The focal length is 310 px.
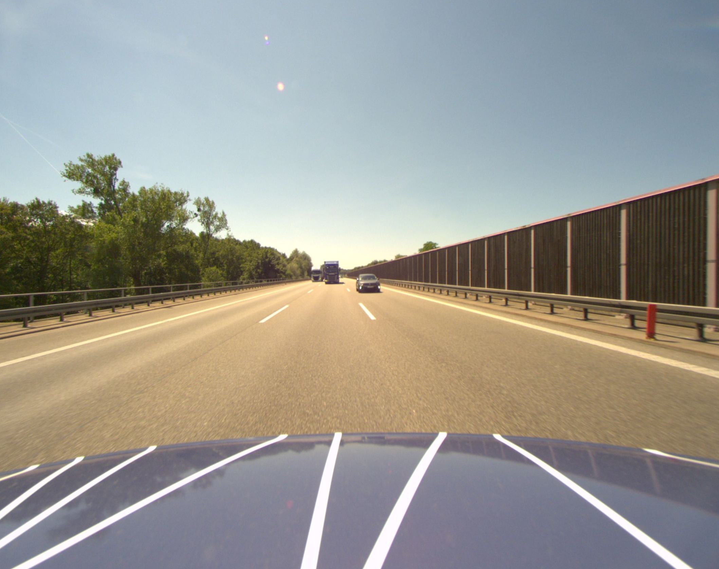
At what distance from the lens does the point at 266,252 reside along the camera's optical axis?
77.6 m

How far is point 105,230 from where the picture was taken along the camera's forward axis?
164 feet

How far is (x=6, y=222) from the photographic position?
50279 millimetres

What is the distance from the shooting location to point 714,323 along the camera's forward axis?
5824mm

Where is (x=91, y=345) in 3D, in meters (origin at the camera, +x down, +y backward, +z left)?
(1.60, -7.67, 7.07)

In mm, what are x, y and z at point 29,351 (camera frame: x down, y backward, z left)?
(1649, -7076, 8165)

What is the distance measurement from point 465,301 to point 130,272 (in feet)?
209

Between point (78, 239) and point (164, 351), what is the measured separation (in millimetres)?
76934

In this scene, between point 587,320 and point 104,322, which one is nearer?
point 587,320

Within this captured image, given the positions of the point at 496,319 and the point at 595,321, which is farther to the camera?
the point at 496,319

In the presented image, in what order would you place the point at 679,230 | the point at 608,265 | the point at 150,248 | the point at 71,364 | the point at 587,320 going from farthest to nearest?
the point at 150,248, the point at 608,265, the point at 587,320, the point at 679,230, the point at 71,364

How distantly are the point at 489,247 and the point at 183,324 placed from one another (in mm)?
14949

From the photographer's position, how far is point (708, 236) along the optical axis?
7.24m

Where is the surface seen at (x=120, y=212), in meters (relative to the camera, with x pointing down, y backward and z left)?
(-15.37, -62.37, 51.41)

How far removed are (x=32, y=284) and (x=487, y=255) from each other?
7770 cm

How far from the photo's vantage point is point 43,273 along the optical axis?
55.9m

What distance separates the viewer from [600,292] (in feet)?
33.0

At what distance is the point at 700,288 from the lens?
24.2 ft

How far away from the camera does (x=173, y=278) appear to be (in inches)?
2465

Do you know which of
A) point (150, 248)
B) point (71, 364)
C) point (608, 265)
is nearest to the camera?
point (71, 364)

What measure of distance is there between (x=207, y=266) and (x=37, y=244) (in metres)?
31.0

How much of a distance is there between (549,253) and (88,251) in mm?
77134

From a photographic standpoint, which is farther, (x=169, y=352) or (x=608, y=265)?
(x=608, y=265)
